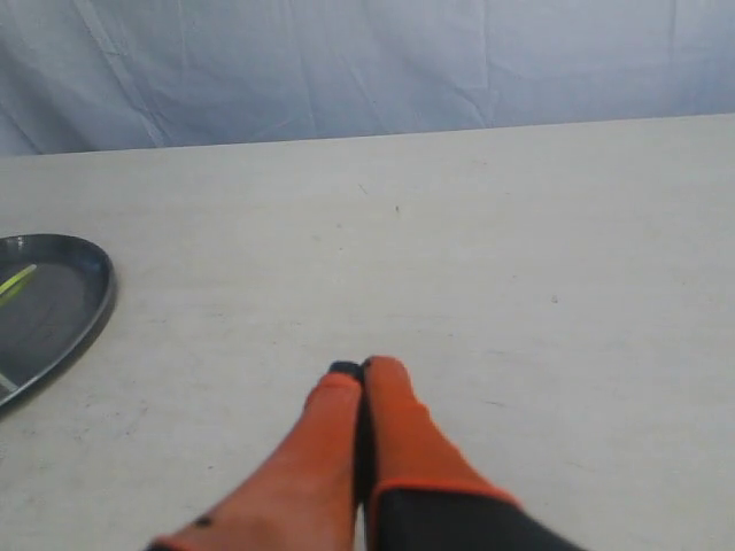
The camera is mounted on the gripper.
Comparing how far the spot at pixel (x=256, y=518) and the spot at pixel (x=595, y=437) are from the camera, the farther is the spot at pixel (x=595, y=437).
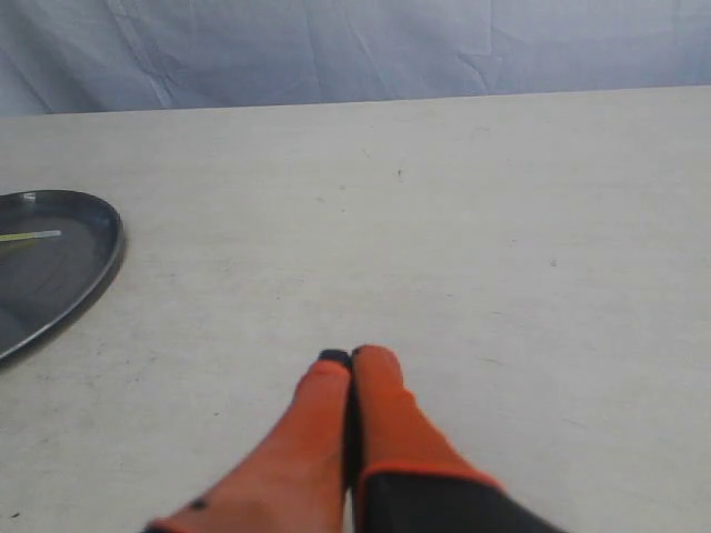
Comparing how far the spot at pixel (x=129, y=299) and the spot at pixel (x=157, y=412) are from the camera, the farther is the spot at pixel (x=129, y=299).
